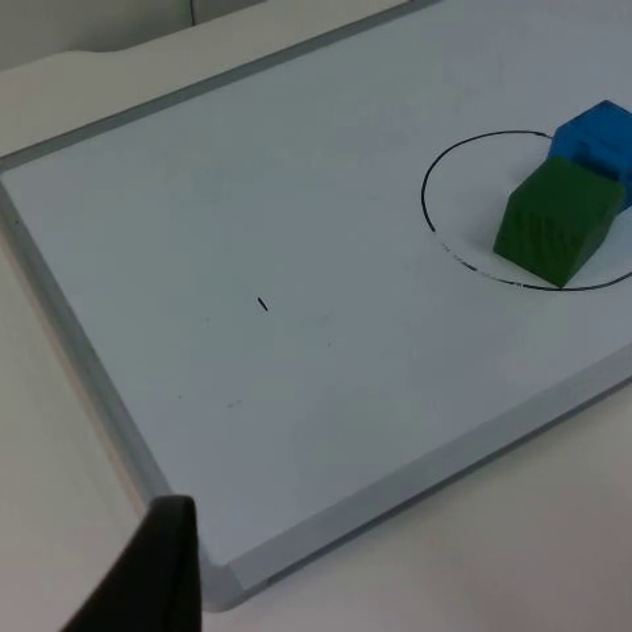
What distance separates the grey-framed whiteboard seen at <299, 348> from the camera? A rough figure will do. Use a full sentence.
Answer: The grey-framed whiteboard seen at <299, 348> is at a depth of 481 millimeters.
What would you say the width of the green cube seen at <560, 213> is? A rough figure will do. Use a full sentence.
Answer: Width-wise, the green cube seen at <560, 213> comes in at 64 millimeters.
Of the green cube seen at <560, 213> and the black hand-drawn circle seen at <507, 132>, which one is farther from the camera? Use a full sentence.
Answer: Looking at the black hand-drawn circle seen at <507, 132> and the green cube seen at <560, 213>, the one further back is the black hand-drawn circle.
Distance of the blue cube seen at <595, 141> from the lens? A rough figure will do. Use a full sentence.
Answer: The z-distance from the camera to the blue cube seen at <595, 141> is 498 millimeters.
